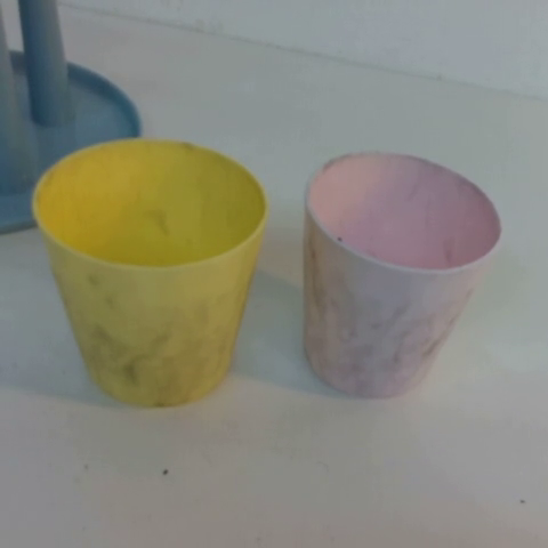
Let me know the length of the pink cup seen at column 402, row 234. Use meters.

Approx. 0.103 m.

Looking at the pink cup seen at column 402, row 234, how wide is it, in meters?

Approx. 0.067 m.

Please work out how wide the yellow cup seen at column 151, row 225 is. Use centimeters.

Approx. 7.0 cm.

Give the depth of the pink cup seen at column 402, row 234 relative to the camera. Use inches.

Approx. 12.4 in.

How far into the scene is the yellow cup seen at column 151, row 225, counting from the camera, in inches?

Approx. 11.1 in.

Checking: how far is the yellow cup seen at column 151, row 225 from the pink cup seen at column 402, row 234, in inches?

Approx. 4.3 in.

